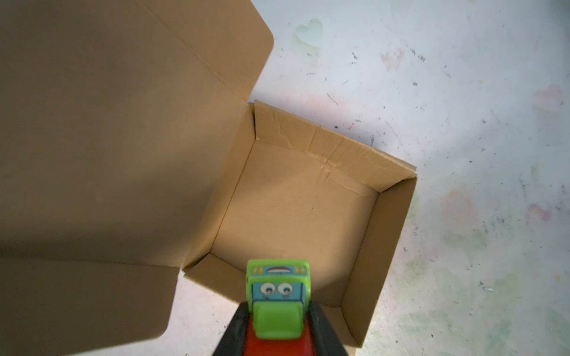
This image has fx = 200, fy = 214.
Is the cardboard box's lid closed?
No, the lid is open.

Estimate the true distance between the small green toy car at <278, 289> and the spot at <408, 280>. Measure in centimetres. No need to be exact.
21 cm.

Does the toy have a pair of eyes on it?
Yes, the toy has a pair of cartoon eyes.

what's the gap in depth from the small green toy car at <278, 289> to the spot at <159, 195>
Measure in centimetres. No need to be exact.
6 cm.

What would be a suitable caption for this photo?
A gripper holds a green toy vehicle with cartoon eyes over an open cardboard box.

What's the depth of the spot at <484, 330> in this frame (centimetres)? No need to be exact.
22 cm.

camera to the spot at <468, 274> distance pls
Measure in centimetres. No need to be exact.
22 cm.

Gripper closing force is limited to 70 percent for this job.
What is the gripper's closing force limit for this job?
70 percent

